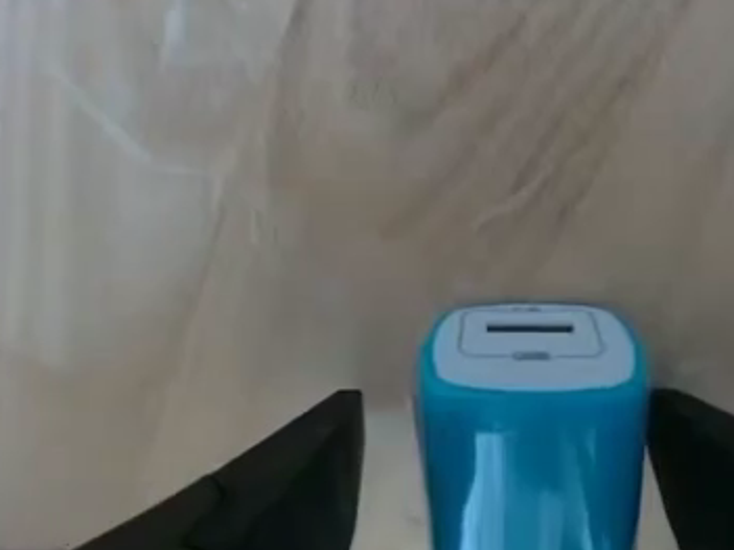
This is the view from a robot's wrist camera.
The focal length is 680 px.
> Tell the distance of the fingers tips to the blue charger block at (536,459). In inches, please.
1.1 inches
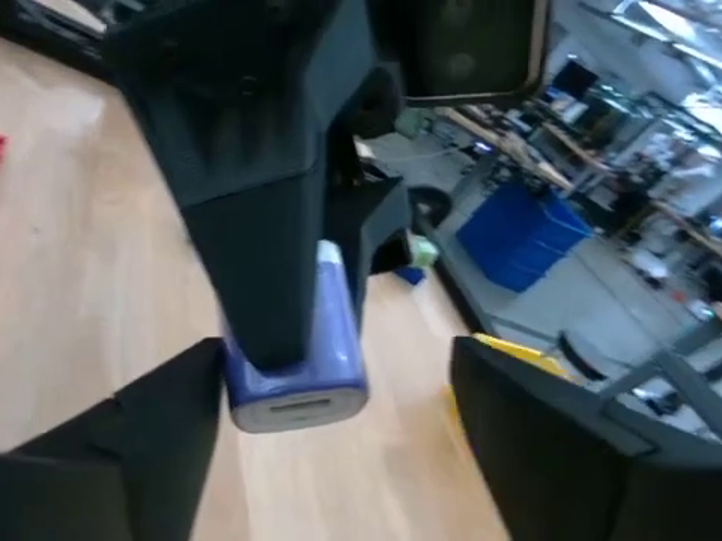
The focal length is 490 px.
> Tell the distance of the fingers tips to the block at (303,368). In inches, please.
0.7 inches
